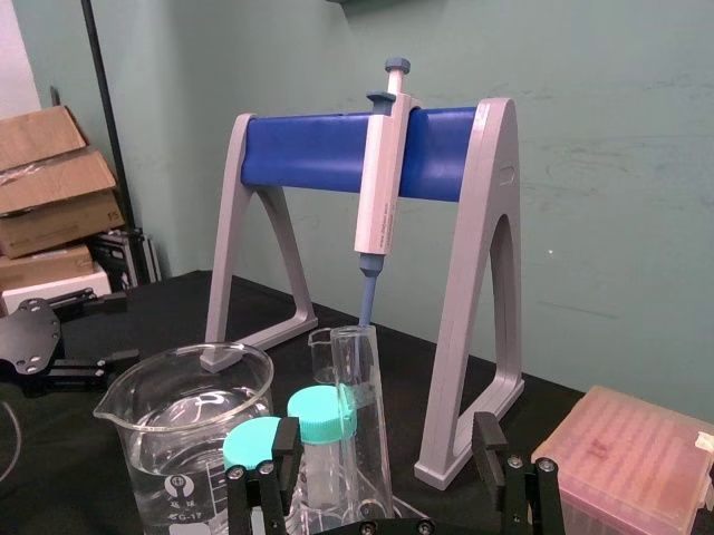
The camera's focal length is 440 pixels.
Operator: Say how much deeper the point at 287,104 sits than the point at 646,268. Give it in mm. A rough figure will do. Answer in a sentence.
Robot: Taking the point at 646,268 as the reference, the point at 287,104 is farther away by 393 mm.
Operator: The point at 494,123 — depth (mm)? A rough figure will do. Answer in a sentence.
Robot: The depth of the point at 494,123 is 293 mm.
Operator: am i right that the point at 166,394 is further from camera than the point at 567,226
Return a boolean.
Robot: False
